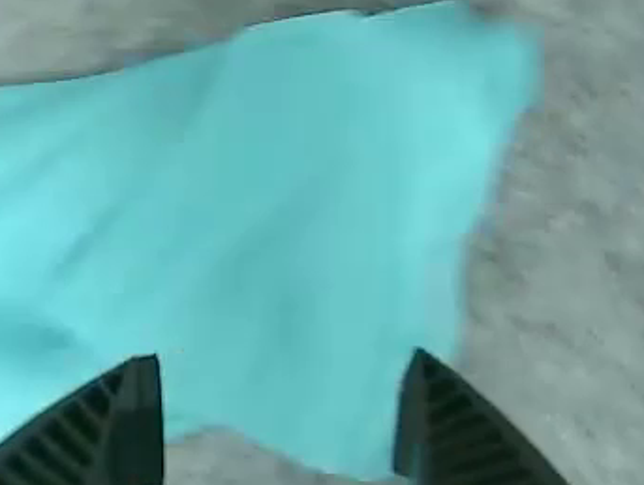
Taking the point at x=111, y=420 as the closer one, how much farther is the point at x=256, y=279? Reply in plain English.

158 mm more distance.

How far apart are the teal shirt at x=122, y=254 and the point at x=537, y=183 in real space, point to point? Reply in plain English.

About 136 mm, straight-line.

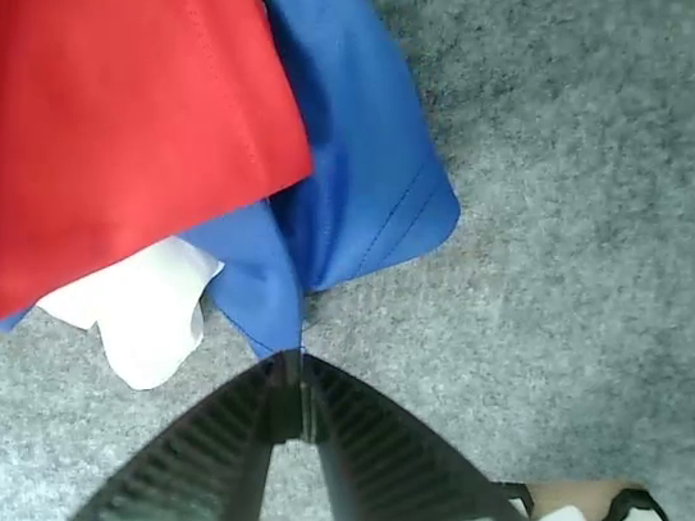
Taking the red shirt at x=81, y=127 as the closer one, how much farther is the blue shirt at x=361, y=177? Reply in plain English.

43 mm more distance.

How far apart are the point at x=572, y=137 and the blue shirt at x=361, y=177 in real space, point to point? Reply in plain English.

About 81 mm, straight-line.

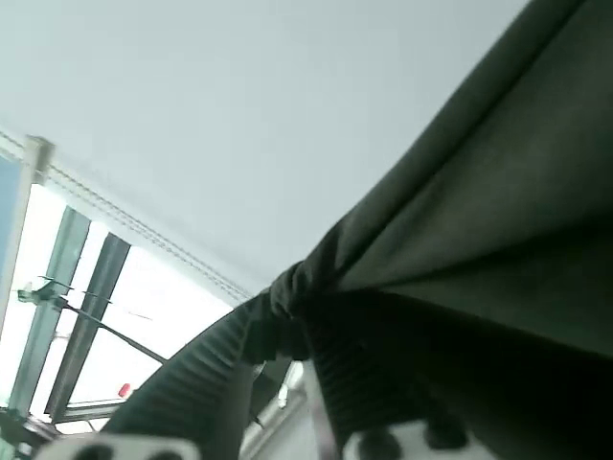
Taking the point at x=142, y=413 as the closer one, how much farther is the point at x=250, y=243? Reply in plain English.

521 mm more distance.

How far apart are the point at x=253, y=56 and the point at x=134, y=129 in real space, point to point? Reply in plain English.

About 198 mm, straight-line.

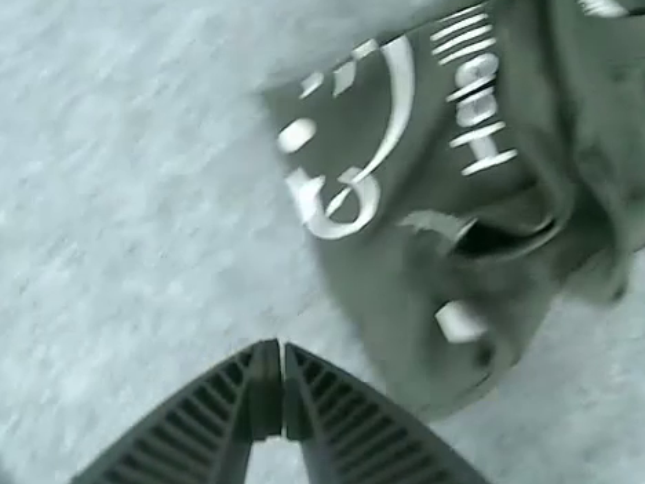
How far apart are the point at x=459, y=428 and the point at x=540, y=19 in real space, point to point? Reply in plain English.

About 176 mm, straight-line.

